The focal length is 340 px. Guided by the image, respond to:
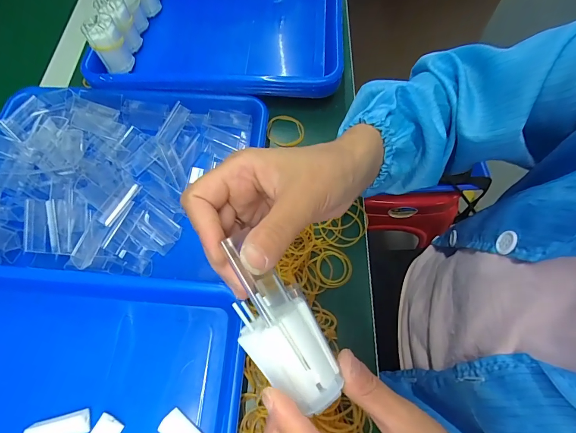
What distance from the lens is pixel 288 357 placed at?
18.4cm

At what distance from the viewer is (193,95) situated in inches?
16.36

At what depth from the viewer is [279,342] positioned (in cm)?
18.3

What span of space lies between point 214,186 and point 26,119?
345 millimetres

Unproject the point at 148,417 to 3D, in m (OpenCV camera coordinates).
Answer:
(-0.120, 0.172, 0.284)

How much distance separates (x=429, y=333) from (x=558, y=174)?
8.00 inches

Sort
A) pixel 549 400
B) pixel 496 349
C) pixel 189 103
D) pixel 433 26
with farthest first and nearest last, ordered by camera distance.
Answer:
pixel 433 26, pixel 189 103, pixel 496 349, pixel 549 400

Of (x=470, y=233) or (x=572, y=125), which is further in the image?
(x=470, y=233)

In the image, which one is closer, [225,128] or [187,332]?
[187,332]

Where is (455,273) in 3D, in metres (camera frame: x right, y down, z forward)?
(0.172, 0.059, 0.364)

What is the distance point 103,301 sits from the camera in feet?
1.061

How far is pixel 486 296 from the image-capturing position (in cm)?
29.1

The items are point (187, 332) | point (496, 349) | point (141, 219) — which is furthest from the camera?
point (141, 219)

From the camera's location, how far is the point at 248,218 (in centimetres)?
23.2

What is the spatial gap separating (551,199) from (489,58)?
13.3 cm

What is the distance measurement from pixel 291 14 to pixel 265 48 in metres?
0.105

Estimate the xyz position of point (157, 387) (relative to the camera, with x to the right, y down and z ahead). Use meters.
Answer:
(-0.118, 0.152, 0.296)

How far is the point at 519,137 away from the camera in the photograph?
0.950 ft

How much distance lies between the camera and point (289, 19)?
0.527 meters

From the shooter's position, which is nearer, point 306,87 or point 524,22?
point 306,87

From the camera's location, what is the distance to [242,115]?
0.419 meters

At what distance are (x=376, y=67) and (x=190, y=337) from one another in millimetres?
1094

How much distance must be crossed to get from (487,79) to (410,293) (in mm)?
274
